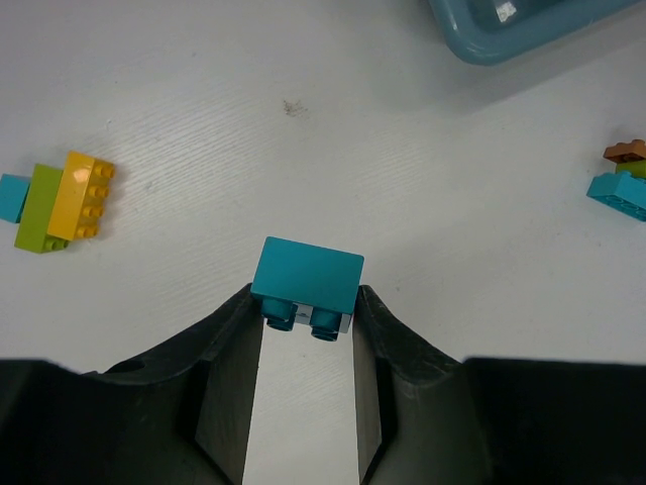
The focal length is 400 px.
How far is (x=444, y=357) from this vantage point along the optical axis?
8.1 cm

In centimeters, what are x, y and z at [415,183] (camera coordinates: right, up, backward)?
(8.3, 5.6, -34.1)

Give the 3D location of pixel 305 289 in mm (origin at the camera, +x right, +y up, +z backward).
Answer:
(-4, -12, -118)

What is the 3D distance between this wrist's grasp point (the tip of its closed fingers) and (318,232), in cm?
19.0

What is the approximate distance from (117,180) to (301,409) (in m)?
0.250

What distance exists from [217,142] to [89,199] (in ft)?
0.349

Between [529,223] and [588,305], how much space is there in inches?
3.94

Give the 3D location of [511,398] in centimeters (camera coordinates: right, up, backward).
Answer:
(1.6, -1.2, -3.2)

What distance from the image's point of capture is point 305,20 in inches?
12.61

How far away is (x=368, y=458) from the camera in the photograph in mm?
85

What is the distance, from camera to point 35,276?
31.9 cm

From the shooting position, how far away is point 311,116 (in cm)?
32.8

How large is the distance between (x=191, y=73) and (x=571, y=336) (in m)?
0.412

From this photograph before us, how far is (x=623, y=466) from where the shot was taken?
2.9 centimetres

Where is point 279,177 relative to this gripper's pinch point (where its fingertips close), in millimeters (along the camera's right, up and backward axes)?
(-28, 76, -180)

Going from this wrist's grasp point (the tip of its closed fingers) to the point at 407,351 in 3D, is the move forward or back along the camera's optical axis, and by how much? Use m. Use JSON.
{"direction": "back", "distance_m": 0.064}

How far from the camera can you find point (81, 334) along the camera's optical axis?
326 mm

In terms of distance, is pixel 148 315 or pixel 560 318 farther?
pixel 560 318

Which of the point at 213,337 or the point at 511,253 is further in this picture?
the point at 511,253

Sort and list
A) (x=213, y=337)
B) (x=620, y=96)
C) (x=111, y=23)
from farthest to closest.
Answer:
(x=620, y=96), (x=111, y=23), (x=213, y=337)

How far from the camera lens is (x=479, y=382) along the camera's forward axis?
3.4 centimetres

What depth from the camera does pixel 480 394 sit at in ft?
0.109

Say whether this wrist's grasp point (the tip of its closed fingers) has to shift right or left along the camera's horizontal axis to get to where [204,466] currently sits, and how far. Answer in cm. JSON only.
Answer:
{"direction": "left", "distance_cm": 1.7}

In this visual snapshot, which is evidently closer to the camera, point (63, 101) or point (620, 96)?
point (63, 101)

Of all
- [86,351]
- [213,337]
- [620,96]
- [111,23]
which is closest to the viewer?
[213,337]

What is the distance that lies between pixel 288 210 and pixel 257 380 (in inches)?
5.90

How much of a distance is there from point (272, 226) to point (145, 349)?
0.488 feet
